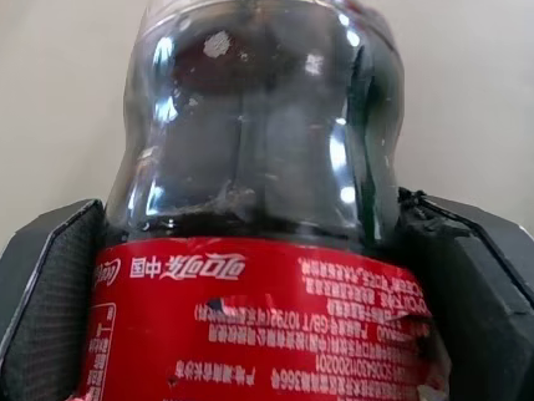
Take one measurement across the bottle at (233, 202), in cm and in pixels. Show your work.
Physical size ≈ 5.2 cm
Edges: (107, 202), (397, 202)
Size in the image = 397 - 107 = 290 px
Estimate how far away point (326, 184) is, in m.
0.08
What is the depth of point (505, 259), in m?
0.07
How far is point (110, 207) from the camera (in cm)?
9.4
